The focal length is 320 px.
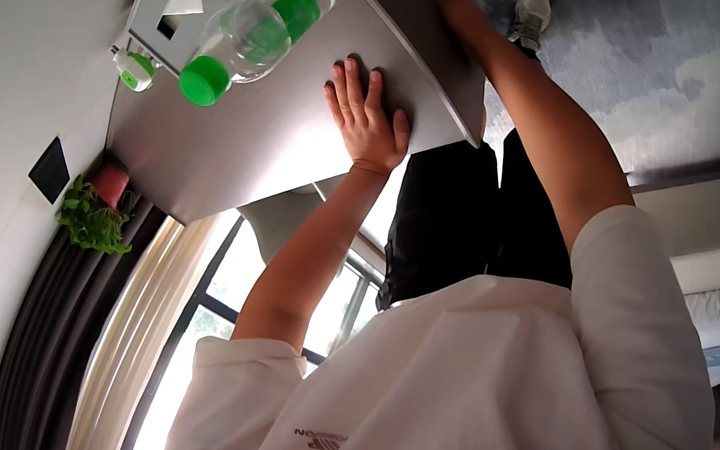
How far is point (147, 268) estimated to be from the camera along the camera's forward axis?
47.39 inches

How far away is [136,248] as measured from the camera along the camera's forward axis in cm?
113.7

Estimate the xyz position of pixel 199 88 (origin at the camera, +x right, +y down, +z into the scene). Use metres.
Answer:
(-0.103, -0.088, 0.177)

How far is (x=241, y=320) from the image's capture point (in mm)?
336

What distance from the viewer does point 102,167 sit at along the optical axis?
86.3cm

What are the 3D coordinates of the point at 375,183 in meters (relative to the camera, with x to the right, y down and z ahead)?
(0.022, -0.058, 0.455)

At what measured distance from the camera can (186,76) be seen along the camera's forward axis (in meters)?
0.171

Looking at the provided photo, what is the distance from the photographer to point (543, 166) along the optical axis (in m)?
0.299

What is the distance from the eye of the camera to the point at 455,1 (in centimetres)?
35.4

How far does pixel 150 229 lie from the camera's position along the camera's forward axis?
3.937 ft

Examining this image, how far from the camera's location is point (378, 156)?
16.83 inches

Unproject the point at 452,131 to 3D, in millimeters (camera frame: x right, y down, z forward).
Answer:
(123, -122, 404)
